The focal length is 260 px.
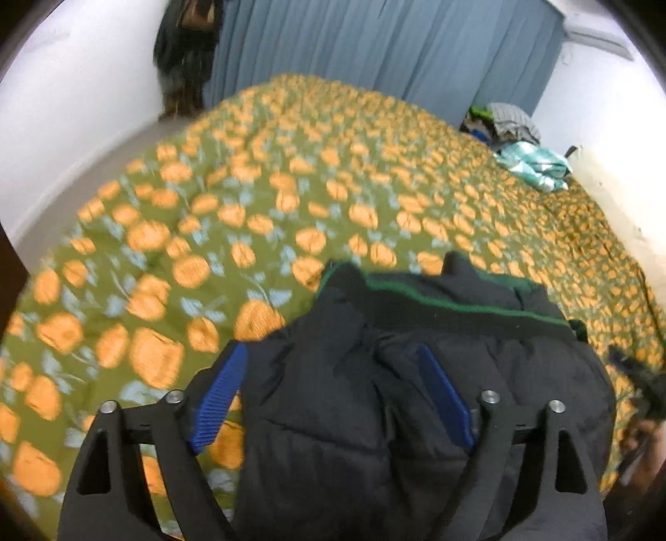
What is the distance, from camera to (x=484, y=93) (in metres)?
1.63

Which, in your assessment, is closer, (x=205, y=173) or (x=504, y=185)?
(x=205, y=173)

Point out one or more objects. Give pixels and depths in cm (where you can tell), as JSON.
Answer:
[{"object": "black puffer jacket", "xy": [319, 388], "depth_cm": 14.7}, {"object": "green-trimmed collar", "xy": [458, 306]}]

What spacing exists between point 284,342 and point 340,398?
60mm

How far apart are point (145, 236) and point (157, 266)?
1.93 inches

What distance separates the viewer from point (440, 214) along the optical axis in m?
0.43

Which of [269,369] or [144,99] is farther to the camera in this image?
[144,99]

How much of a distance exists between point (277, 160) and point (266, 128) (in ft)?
0.62

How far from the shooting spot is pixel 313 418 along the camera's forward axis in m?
0.14

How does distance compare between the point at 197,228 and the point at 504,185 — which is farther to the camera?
the point at 504,185

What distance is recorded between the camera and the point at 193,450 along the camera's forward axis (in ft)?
0.17

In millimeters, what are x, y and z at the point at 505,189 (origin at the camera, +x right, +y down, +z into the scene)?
(680, -338, 785)

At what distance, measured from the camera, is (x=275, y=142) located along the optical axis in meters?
0.46

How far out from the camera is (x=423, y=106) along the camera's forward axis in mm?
1826

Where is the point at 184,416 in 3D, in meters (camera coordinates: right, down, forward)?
(-0.046, 0.044, 0.061)

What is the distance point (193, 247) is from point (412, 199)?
0.36 metres

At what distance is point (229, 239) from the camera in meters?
0.26

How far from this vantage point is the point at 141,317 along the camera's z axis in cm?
18.0
